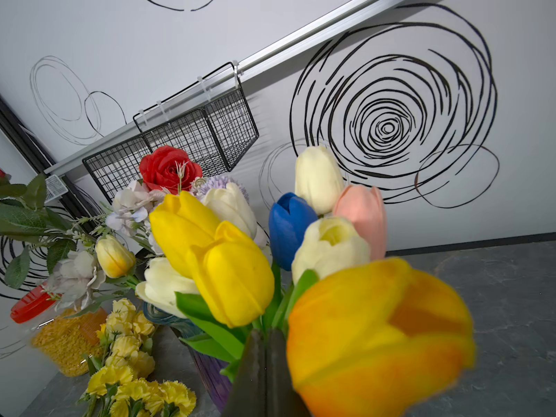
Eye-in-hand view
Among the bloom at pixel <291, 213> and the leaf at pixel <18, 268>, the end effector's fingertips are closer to the bloom.
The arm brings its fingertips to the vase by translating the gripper 6.6 centimetres to the left, 25.5 centimetres down and 12.2 centimetres forward.
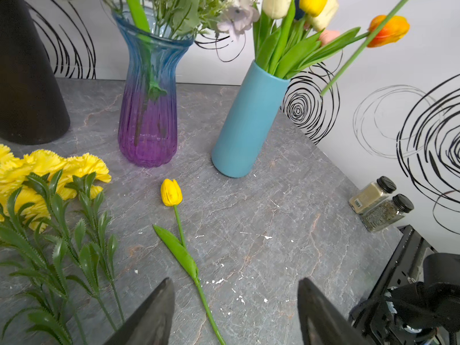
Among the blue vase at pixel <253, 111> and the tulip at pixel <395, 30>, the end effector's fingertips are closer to the blue vase.
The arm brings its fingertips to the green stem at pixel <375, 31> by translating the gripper 17.5 centimetres to the right, 12.9 centimetres up and 23.1 centimetres forward.
